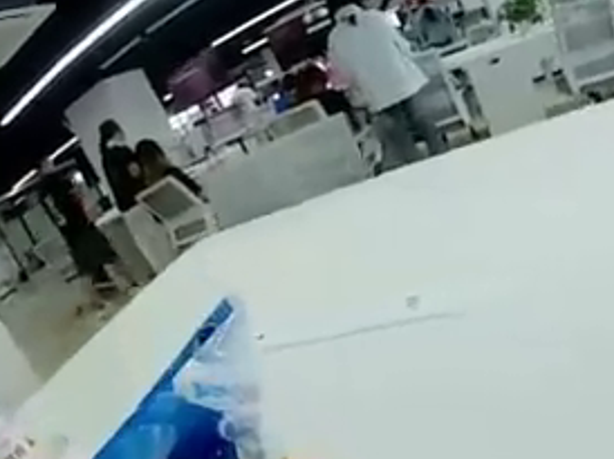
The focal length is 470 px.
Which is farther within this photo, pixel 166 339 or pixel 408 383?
pixel 166 339

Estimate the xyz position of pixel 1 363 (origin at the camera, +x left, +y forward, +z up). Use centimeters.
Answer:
(143.2, 182.4, -62.6)

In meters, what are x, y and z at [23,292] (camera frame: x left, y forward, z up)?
(2.973, 4.308, -0.637)

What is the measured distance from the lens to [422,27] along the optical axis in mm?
4703

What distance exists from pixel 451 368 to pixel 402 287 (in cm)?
17.7

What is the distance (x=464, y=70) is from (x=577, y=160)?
2.40 meters

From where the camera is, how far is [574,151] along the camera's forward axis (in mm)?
677

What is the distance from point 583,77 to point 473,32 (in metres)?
2.22

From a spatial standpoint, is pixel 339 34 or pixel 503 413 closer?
pixel 503 413

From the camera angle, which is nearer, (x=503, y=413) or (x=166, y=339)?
(x=503, y=413)

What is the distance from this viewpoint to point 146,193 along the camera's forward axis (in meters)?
3.10

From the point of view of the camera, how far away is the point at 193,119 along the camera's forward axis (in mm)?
4068

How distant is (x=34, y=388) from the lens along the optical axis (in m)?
1.94

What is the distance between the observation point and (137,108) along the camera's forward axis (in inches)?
193.18

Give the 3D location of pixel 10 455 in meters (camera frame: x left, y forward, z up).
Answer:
(0.284, 0.353, -0.219)

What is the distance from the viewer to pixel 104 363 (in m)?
0.74

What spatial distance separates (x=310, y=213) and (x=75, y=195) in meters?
4.08

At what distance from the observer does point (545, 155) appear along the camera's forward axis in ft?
2.35

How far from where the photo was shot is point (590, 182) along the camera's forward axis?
0.56m

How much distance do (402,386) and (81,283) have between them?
4646 mm

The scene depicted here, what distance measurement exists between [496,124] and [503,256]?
8.641ft

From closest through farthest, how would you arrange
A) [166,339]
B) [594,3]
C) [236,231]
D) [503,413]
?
[503,413] → [166,339] → [236,231] → [594,3]

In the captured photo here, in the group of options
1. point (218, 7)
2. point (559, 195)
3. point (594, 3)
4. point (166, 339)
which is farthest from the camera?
point (218, 7)
